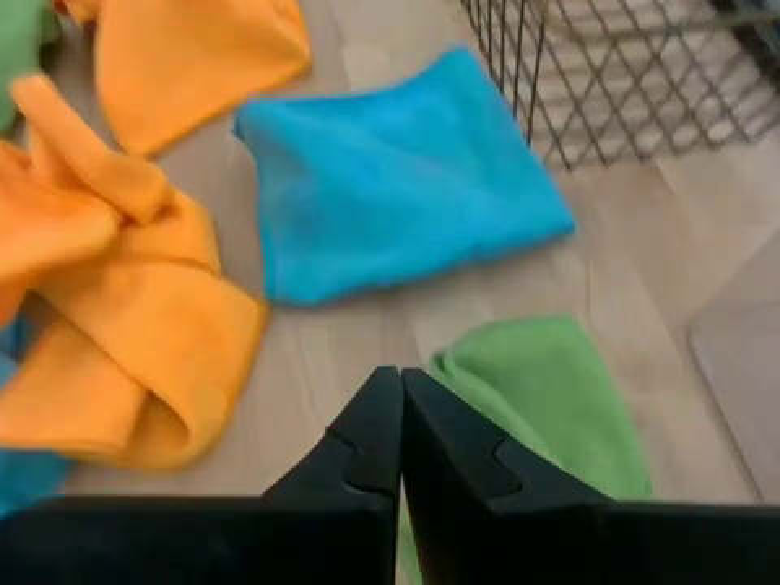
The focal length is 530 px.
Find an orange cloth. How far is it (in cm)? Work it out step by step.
Position in the image: (93, 236)
Edges: (10, 447), (163, 175)
Size in pixels = sqrt((163 - 10)^2 + (447 - 175)^2) = 312 px
Actual size ≈ 15.6 cm
Distance from the camera = focal length * actual size / size in pixels = 530 * 15.6 / 312 = 26.5 cm
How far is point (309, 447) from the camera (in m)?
0.27
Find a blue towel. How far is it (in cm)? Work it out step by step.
Position in the image: (407, 186)
Edges: (258, 209), (523, 142)
Size in pixels = sqrt((523 - 258)^2 + (209 - 142)^2) = 273 px
Actual size ≈ 16.4 cm
Distance from the camera = focal length * actual size / size in pixels = 530 * 16.4 / 273 = 31.8 cm
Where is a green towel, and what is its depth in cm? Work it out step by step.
Position in the image: (522, 368)
Edges: (477, 328), (641, 451)
Size in pixels = sqrt((641 - 477)^2 + (451 - 328)^2) = 205 px
Actual size ≈ 9.3 cm
Distance from the camera = focal length * actual size / size in pixels = 530 * 9.3 / 205 = 24.0 cm
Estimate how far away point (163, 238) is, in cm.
29.2
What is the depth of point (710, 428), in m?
0.27
